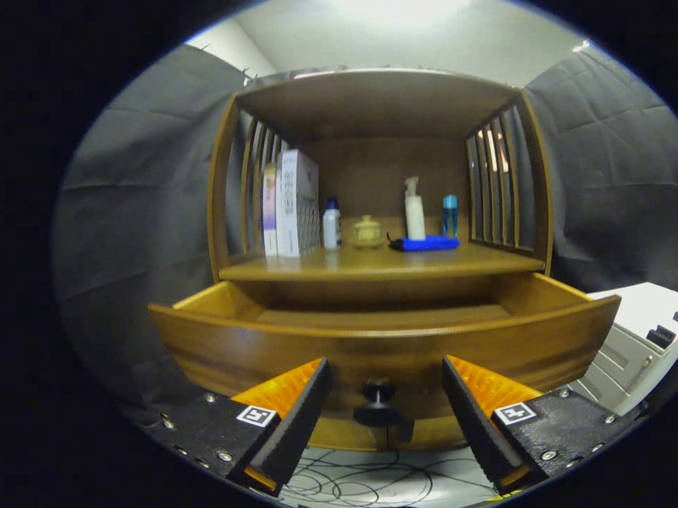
Q: How much further from the lens than the point at column 371, row 355 is the point at column 569, row 227?
A: Approx. 52.8 cm.
Q: How much further from the lens than the point at column 556, row 335 is the point at column 484, row 249?
A: Approx. 33.1 cm.
Q: How much further from the lens than the point at column 473, row 341 is the point at column 417, row 216?
A: Approx. 41.0 cm.
